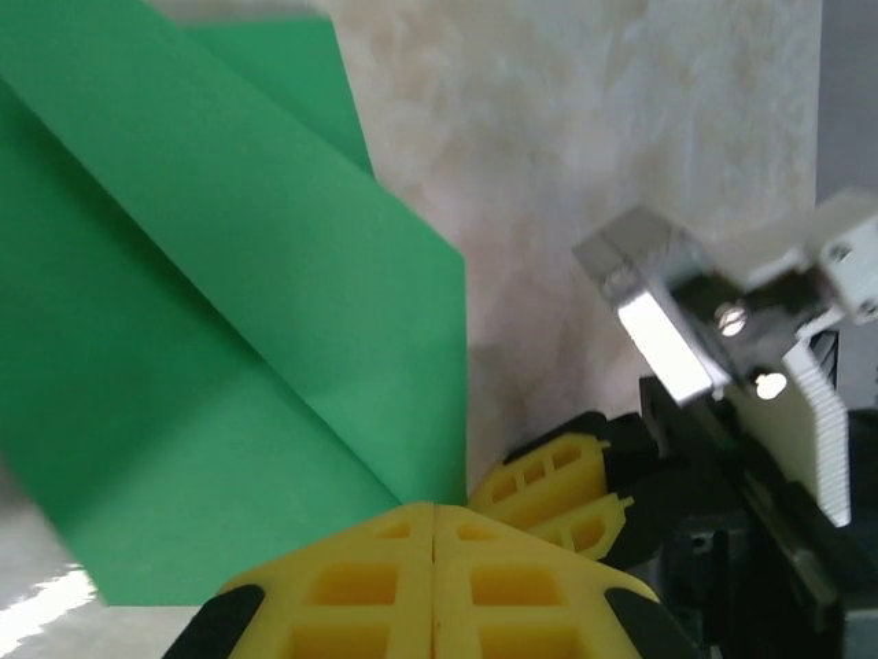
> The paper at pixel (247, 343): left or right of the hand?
left
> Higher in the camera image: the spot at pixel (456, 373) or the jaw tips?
The spot at pixel (456, 373).
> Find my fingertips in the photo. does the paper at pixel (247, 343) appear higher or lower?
Higher.
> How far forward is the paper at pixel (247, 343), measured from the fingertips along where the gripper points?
Approx. 1.5 in.
